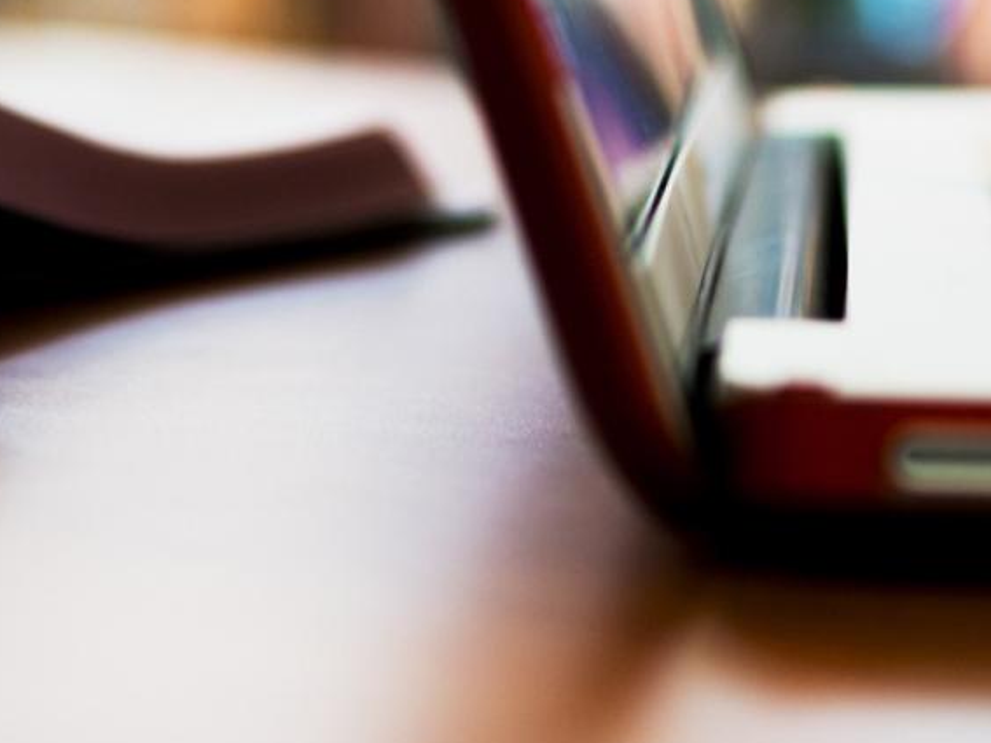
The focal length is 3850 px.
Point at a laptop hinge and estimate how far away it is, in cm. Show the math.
Pixel: (780, 238)
Opposite edges: (708, 350), (815, 138)
Size in the image = √((815 - 708)² + (350 - 138)²) = 237 px
Physical size ≈ 4.5 cm
Depth = focal length × physical size / size in the image = 3850 × 4.5 / 237 = 73.1 cm
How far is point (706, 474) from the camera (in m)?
0.602
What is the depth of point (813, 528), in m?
0.606
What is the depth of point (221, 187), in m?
0.826
